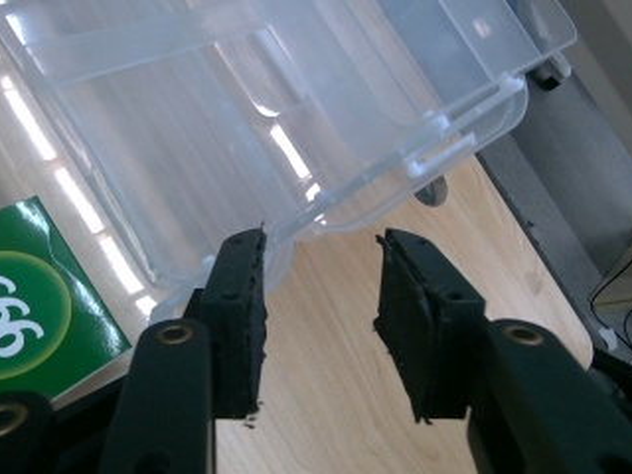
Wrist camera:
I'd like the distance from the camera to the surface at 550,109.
171.4 cm
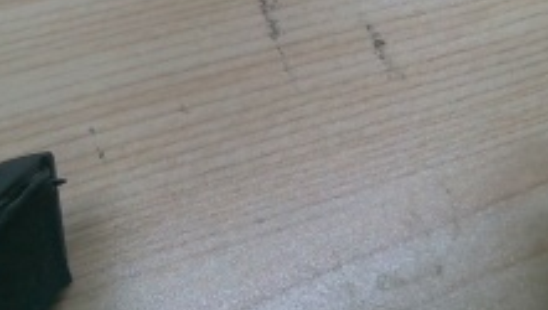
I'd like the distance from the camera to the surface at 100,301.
9.7 cm
